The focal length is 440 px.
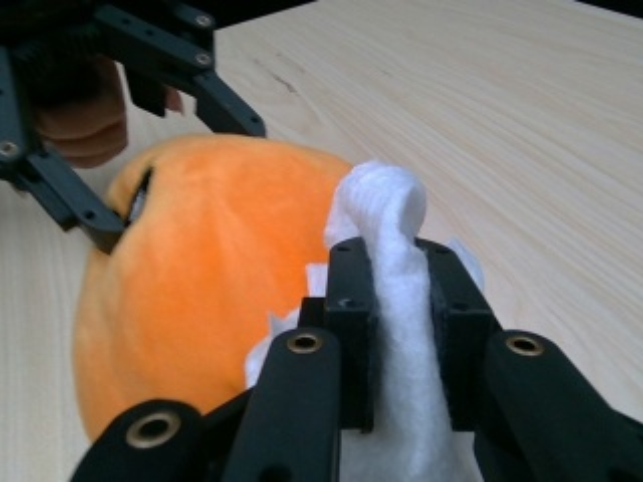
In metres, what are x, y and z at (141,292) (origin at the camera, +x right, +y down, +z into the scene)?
(-0.052, 0.015, 0.130)

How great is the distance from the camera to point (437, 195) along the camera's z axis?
0.869 ft

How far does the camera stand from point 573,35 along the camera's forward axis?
40.3cm

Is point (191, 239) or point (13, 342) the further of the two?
point (13, 342)

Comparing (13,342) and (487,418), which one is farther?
(13,342)

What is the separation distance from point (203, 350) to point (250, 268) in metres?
0.02

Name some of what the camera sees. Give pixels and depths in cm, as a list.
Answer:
- white wipe (392, 302): 8.6 cm

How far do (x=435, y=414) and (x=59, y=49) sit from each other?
196mm

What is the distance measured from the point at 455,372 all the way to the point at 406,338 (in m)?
0.01

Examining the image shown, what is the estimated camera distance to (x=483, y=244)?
23.2 centimetres

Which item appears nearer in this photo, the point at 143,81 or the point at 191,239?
the point at 191,239

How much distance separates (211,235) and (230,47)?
40.7 cm

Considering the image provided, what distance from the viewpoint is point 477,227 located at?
241 millimetres

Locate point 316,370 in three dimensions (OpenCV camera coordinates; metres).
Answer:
(-0.001, 0.019, 0.063)

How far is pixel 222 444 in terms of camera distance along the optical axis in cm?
6.3

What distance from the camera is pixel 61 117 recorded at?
0.20 meters

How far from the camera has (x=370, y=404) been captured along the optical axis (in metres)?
0.08

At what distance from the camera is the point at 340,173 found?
0.511 feet
